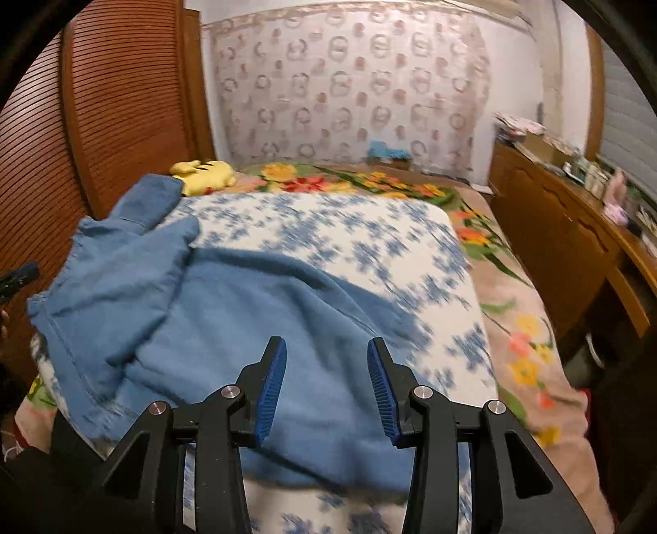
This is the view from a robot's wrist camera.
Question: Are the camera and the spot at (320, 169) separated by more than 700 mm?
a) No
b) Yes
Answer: b

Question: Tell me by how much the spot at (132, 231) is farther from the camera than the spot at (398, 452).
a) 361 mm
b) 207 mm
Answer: b

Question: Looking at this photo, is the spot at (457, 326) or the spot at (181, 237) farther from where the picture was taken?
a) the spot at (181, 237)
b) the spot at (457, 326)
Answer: a

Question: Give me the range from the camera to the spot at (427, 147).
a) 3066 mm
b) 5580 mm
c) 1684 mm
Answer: c

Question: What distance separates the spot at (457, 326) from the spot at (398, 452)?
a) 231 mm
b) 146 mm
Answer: b

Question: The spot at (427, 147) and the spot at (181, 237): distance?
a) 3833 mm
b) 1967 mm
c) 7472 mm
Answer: b

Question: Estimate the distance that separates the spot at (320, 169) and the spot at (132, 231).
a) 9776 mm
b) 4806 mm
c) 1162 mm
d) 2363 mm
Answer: c

